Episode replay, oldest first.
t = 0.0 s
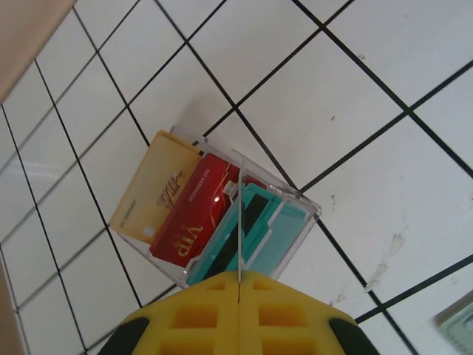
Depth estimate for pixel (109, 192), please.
It's roughly 13.1 inches from the lens.

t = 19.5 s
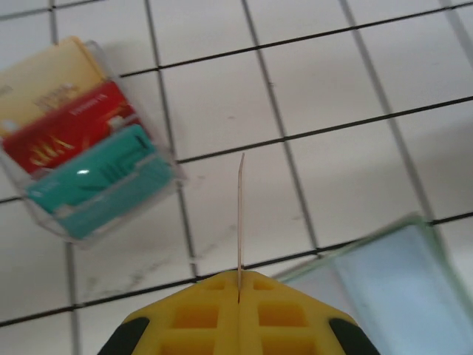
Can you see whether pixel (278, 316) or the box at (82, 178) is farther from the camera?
The box at (82, 178).

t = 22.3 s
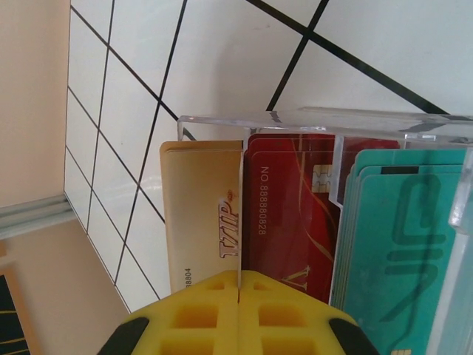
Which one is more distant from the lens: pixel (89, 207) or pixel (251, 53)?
The more distant is pixel (89, 207).

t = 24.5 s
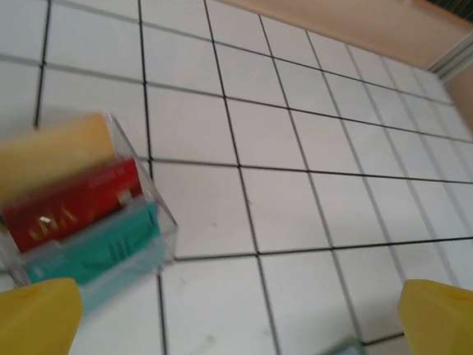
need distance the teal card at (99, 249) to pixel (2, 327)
My estimate is 6.3 inches.

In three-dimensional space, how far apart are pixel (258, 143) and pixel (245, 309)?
They're about 7.5 inches apart.

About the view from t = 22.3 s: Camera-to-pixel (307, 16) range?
I'd say 5.5 inches.

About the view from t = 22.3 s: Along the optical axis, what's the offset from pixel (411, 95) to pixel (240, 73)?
2.3 inches farther.

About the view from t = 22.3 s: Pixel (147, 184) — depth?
Approximately 11.3 inches.

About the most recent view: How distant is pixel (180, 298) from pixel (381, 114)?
About 18.3 inches.

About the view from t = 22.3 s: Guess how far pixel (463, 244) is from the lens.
That's 3.3 inches.

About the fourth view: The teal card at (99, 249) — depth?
Maybe 8.6 inches.

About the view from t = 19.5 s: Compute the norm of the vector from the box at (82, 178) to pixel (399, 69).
Around 11.6 inches, point to point.

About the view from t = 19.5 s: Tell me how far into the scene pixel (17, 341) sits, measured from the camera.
I'd say 8.8 inches.

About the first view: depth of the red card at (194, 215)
The camera is 8.6 inches from the red card at (194, 215).

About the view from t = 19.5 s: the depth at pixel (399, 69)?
Approximately 10.9 inches.

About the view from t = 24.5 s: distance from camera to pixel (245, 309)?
Somewhere near 11.4 inches.

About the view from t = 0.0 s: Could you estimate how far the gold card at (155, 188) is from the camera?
Depth: 8.8 inches.

